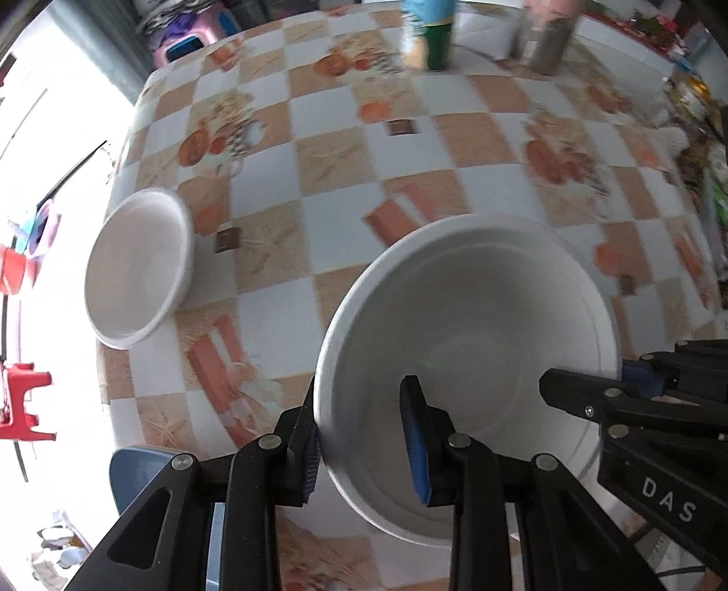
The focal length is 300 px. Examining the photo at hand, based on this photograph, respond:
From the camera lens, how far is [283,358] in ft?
0.619

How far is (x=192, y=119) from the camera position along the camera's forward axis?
0.804 feet

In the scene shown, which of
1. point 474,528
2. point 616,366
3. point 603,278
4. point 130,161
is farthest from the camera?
point 130,161

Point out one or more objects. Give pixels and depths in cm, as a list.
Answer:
- checkered table (421, 142): 21.1 cm

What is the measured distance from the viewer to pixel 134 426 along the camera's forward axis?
0.188m

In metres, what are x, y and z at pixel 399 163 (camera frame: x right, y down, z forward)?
(0.027, -0.100, 0.208)

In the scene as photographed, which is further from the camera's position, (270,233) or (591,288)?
(270,233)

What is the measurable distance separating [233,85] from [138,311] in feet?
0.847

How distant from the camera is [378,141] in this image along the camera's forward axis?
0.701ft

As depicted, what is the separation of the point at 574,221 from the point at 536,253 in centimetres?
13.7

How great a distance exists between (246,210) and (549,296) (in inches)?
8.27

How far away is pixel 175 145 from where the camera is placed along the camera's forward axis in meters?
0.240

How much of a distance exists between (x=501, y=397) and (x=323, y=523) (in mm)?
150

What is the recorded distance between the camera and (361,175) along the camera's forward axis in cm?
20.9

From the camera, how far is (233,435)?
0.595 feet

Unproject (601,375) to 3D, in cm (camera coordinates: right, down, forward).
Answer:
(10.7, 3.4, 9.9)

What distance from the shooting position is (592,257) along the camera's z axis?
0.185 metres

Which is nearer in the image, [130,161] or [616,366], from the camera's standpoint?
[616,366]
